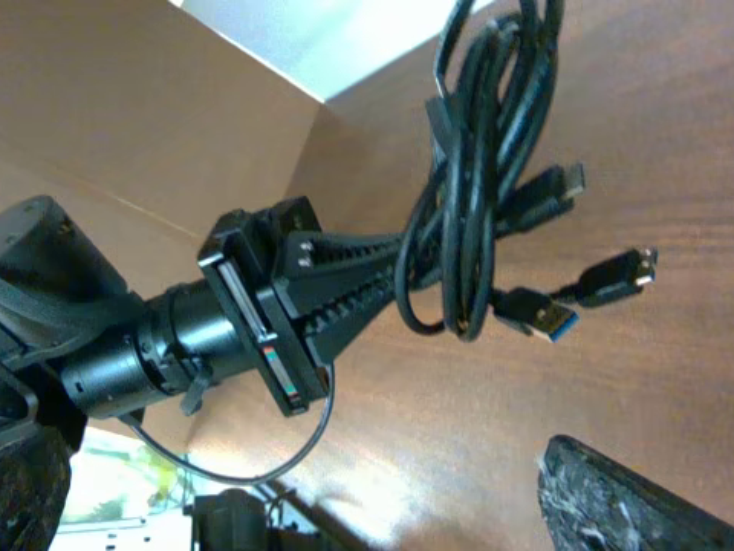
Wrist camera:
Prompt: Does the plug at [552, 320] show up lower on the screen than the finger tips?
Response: No.

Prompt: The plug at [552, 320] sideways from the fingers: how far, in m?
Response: Roughly 0.084 metres to the right for the plug at [552, 320].

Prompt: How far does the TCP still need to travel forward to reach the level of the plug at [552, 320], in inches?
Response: 3.1 inches.

